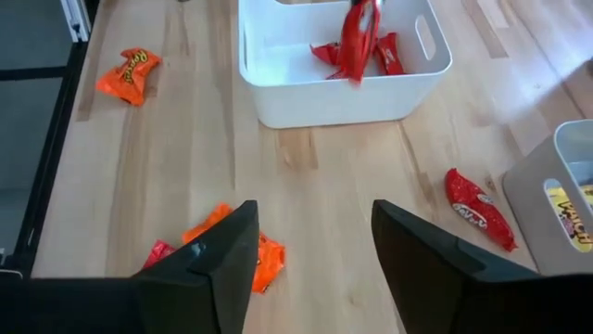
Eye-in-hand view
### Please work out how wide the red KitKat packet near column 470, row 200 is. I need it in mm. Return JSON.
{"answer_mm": 28}

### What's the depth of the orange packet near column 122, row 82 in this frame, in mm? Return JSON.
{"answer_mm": 339}

